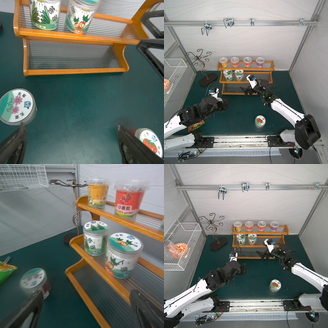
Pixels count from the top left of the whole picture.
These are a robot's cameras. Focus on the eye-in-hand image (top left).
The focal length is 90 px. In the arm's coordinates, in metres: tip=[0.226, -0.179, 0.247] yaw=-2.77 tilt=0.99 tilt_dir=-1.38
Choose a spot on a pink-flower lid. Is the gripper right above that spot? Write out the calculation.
Pink-flower lid: pixel (16, 106)
Where the gripper would land: (53, 132)
Offset right in the picture ≈ -0.101 m
Offset up in the picture ≈ 0.052 m
Picture right, in the arm's axes = (cos(yaw), sin(yaw)) = (cos(-2.77), sin(-2.77)) = (-0.932, -0.363)
Picture up, in the arm's axes = (-sin(yaw), cos(yaw)) = (0.363, -0.932)
Move = offset right × picture right + offset up × picture up = -0.101 × (-0.932, -0.363) + 0.052 × (0.363, -0.932) = (0.113, -0.012) m
Goal = tip + move = (0.226, -0.179) + (0.113, -0.012) = (0.339, -0.191) m
Distance to move = √(0.113² + (-0.012)²) = 0.114 m
Lined up (within 0.02 m)? 0.114 ≥ 0.02, so no
